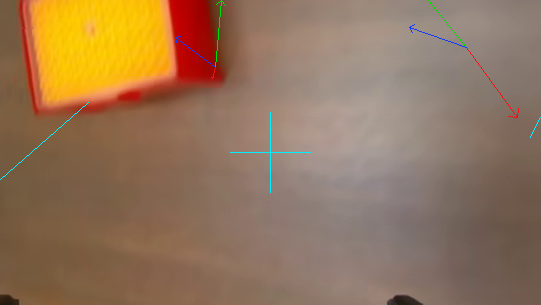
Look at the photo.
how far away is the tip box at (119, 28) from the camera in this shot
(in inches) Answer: 11.3 inches
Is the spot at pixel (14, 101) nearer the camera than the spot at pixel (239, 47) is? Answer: no
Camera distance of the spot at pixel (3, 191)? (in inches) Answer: 16.2 inches
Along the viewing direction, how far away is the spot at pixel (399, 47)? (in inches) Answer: 11.1 inches
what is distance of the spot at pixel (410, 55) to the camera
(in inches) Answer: 11.0 inches
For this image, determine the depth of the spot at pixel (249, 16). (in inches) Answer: 12.3 inches
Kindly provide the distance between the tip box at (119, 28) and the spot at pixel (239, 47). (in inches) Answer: 3.1 inches
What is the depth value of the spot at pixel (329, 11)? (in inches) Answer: 11.6 inches
